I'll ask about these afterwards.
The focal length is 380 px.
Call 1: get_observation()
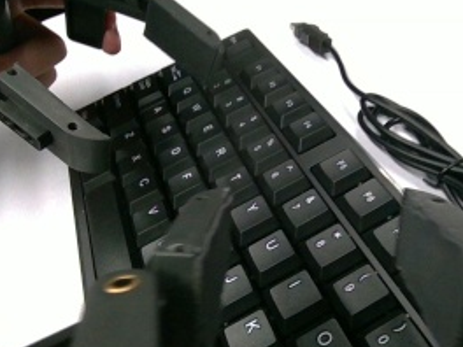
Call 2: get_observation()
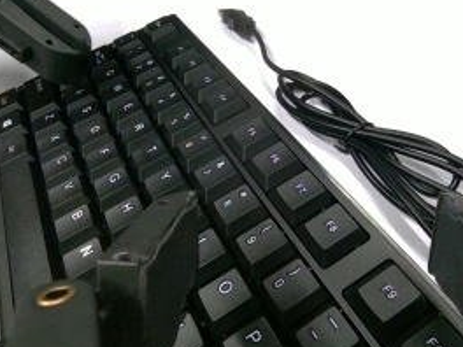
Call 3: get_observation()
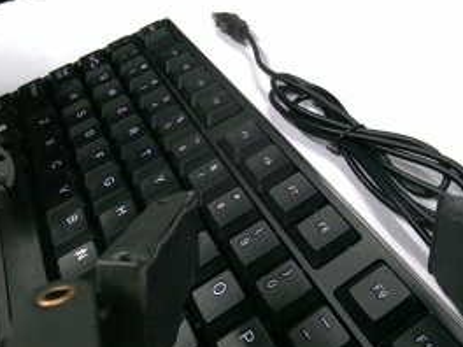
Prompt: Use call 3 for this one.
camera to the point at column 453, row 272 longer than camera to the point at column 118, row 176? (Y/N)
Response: N.

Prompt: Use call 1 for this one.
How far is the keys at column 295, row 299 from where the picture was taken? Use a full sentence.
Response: The keys at column 295, row 299 have a depth from the camera of 12.2 centimeters.

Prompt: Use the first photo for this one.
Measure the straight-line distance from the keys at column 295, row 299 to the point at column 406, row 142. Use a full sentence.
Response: The Euclidean distance from the keys at column 295, row 299 to the point at column 406, row 142 measures 8.7 centimeters.

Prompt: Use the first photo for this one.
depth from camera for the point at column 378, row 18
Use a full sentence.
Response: The scene depth at the point at column 378, row 18 is 24.8 centimeters.

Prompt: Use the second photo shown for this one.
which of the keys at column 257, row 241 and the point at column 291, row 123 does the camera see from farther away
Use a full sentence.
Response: Of the keys at column 257, row 241 and the point at column 291, row 123, the one with the larger depth is the point at column 291, row 123.

